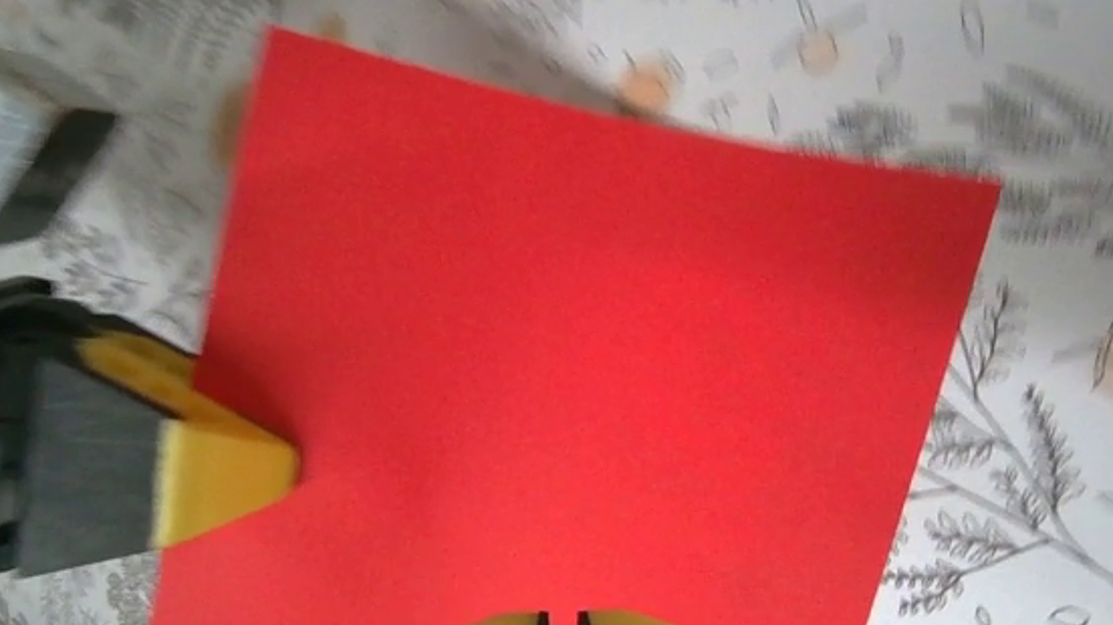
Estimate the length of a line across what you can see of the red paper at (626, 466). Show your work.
Actual span ≈ 18.4 cm
Opposite edges: (199, 374), (894, 525)
Span in the image = sqrt((894 - 199)^2 + (525 - 374)^2) = 711 px
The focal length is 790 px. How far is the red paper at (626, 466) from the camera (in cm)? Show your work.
Distance = focal length * actual span / span in the image = 790 * 18.4 / 711 = 20.4 cm
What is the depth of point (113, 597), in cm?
35.6
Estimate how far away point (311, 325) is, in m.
0.215
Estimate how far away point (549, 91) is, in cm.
24.2
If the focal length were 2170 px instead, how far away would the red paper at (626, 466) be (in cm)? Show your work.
Distance = focal length * actual span / span in the image = 2170 * 18.4 / 711 = 56.2 cm
